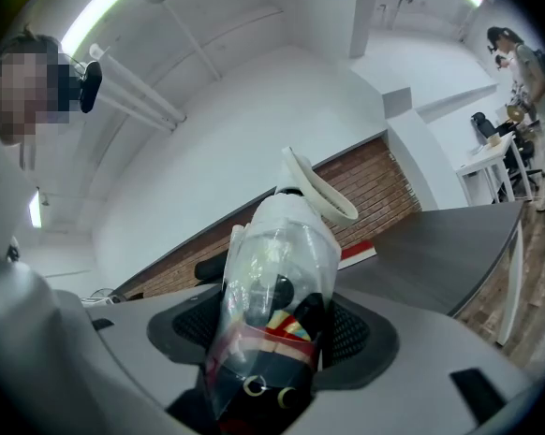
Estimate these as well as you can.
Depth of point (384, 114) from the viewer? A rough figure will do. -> 0.8 meters
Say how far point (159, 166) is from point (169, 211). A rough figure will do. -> 0.6 meters
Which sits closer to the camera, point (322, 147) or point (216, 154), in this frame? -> point (322, 147)
